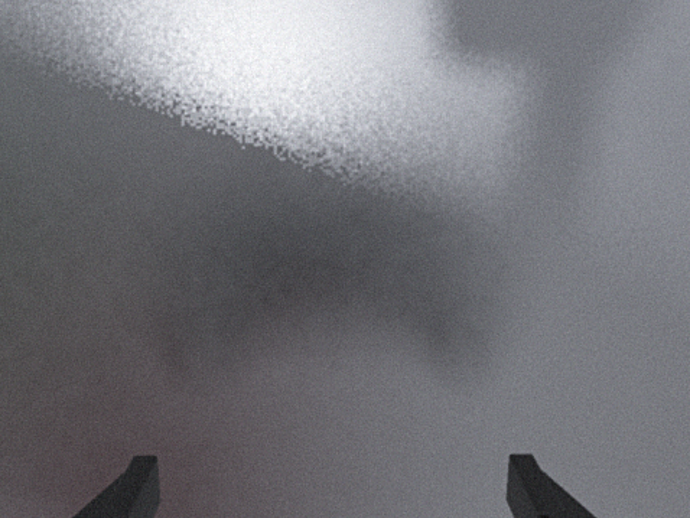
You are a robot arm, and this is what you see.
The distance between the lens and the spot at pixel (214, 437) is 21.5 centimeters.
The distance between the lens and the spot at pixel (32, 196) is 19.4 centimeters.
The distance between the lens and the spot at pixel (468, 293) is 20.4 centimeters.
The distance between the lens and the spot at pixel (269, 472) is 21.8 centimeters.
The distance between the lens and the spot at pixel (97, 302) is 20.2 centimeters.
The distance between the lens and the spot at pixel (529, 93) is 18.9 centimeters.
